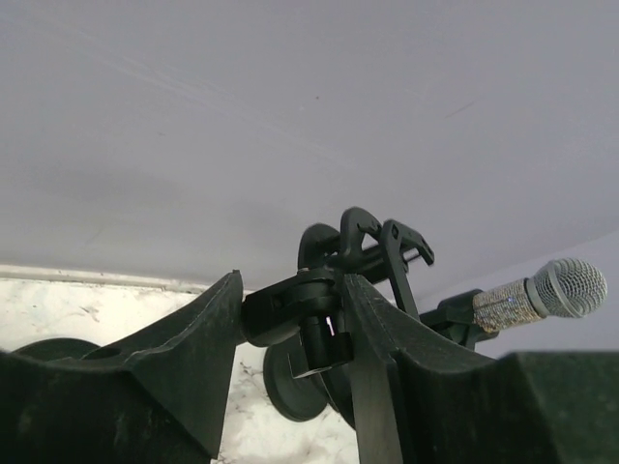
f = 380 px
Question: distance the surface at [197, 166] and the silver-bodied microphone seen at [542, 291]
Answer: roughly 292 mm

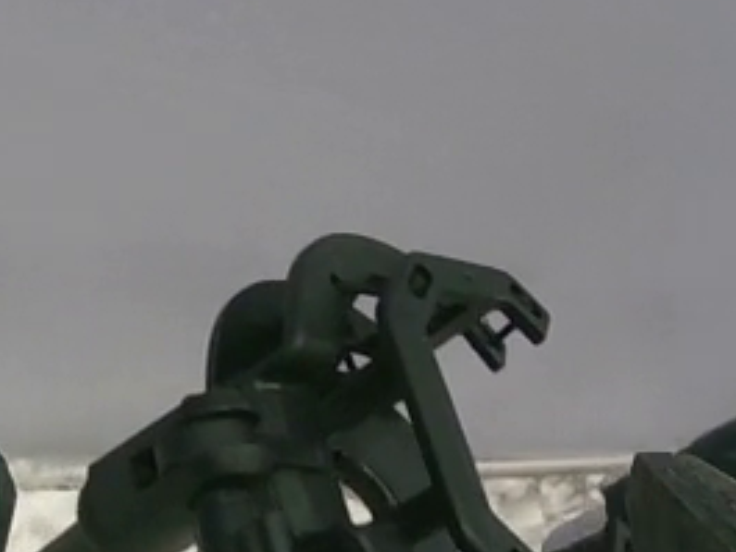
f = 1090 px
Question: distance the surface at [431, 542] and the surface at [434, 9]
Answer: roughly 156 mm

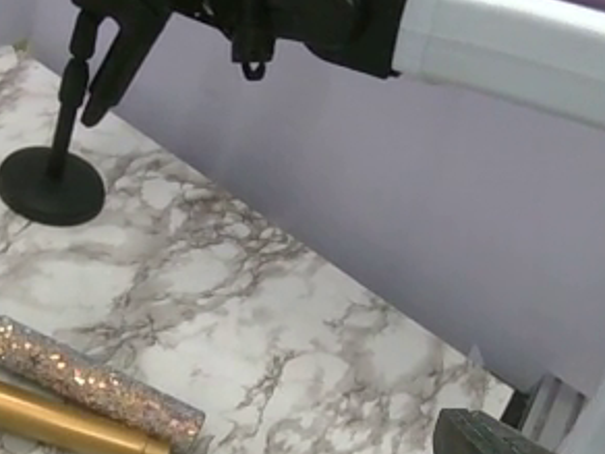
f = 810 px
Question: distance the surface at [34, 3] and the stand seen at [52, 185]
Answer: roughly 311 mm

